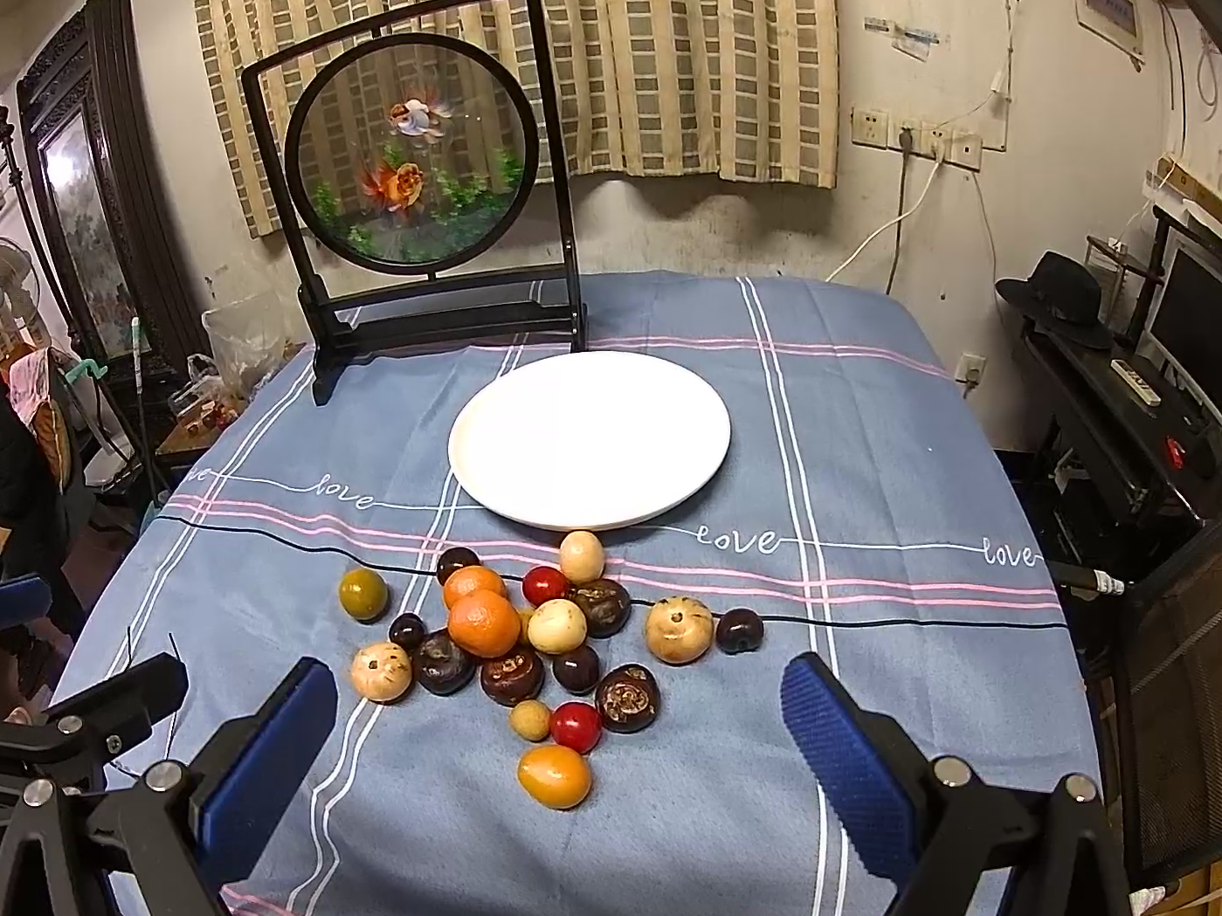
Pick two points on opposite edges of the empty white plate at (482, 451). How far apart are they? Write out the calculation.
True size ≈ 25.9 cm
Opposite edges: (447, 447), (731, 435)
Size in pixels = sqrt((731 - 447)^2 + (447 - 435)^2) = 284 px
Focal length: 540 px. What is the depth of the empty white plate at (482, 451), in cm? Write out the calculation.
Depth = focal length * true size / size in pixels = 540 * 25.9 / 284 = 49.2 cm
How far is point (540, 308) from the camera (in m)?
0.624
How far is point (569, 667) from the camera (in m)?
0.334
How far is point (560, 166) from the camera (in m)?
0.492
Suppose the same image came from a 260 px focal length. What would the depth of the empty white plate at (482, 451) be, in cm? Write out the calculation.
Depth = focal length * true size / size in pixels = 260 * 25.9 / 284 = 23.7 cm
